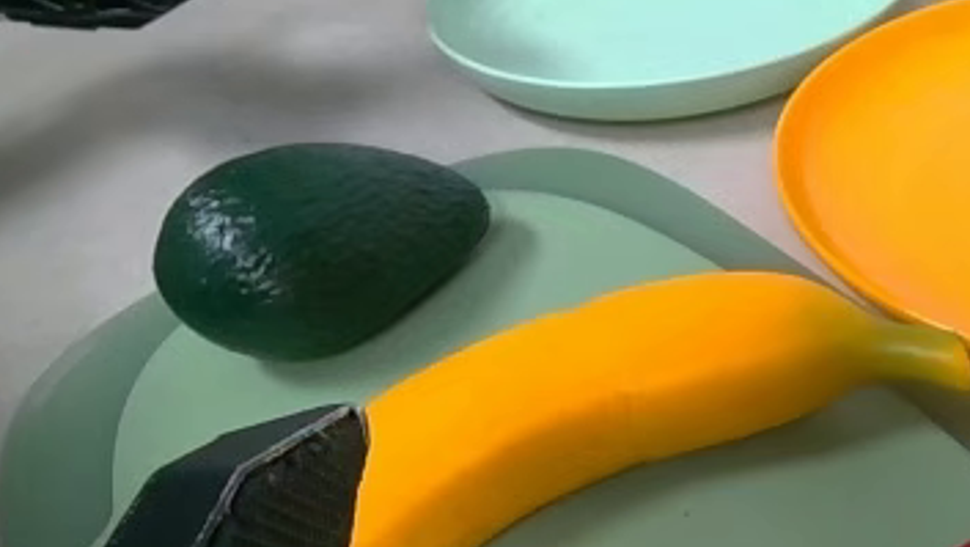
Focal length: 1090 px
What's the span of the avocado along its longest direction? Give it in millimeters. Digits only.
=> 81
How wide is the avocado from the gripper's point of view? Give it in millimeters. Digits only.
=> 58
